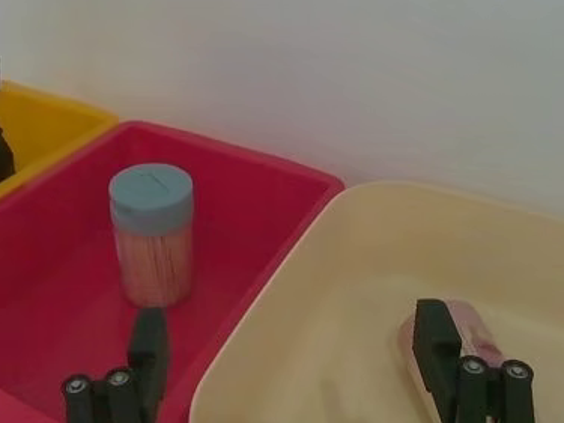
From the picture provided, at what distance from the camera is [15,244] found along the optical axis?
1.198ft

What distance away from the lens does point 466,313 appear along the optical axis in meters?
0.40

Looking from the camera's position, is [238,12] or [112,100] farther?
[112,100]

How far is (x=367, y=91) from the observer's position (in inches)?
16.59

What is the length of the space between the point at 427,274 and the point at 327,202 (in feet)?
0.31

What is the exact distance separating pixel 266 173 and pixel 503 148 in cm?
16.0

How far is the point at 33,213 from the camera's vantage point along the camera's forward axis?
0.37m

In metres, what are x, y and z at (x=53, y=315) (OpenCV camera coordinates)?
(-0.144, 0.065, 0.371)

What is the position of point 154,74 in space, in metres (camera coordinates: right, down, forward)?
(-0.108, -0.116, 0.495)

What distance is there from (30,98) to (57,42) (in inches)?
3.14

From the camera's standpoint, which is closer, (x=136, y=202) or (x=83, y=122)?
(x=136, y=202)

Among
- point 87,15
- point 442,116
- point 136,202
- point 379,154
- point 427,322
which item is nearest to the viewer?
point 427,322

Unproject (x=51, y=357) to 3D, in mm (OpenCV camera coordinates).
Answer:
(-134, 85, 345)

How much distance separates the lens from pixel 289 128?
466mm

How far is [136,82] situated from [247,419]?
31.9cm

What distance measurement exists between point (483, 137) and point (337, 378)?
187 mm

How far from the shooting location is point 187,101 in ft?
1.62

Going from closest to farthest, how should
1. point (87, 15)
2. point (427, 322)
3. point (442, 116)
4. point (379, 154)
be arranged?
point (427, 322) → point (442, 116) → point (379, 154) → point (87, 15)

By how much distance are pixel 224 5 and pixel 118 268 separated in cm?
20.7

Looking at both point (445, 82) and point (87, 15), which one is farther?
point (87, 15)

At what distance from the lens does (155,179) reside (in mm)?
357

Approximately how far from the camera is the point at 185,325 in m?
0.37

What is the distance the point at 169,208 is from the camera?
1.112ft
